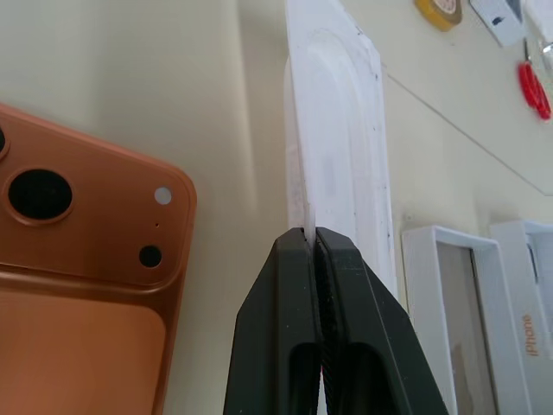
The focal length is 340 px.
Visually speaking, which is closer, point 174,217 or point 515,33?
point 174,217

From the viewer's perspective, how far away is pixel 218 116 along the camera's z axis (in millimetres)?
154

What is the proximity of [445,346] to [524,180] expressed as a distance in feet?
0.980

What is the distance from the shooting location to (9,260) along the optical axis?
87mm

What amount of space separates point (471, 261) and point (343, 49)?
19.0 centimetres

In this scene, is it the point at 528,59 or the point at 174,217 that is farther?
the point at 528,59

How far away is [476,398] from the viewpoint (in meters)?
0.223

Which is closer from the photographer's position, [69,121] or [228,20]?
[69,121]

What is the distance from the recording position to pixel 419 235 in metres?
0.198

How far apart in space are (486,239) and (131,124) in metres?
0.240

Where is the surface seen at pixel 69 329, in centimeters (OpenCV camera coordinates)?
(-5.7, 3.3, 9.2)

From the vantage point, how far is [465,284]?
9.71 inches

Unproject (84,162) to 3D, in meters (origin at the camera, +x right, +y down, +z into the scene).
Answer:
(-0.058, -0.014, 0.102)

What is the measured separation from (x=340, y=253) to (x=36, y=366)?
8.2cm

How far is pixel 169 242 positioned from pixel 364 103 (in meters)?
0.122

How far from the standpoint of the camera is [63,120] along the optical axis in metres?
0.115

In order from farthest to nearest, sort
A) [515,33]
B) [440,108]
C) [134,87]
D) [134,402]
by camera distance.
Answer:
[515,33], [440,108], [134,87], [134,402]

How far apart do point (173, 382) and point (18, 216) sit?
0.071 meters

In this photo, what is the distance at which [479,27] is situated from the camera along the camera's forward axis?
0.426 m

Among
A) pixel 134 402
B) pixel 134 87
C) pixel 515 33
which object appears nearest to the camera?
pixel 134 402

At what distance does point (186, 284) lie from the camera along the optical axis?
126mm

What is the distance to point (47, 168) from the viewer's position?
0.096 meters

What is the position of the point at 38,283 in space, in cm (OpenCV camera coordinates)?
(-6.4, 2.0, 9.0)
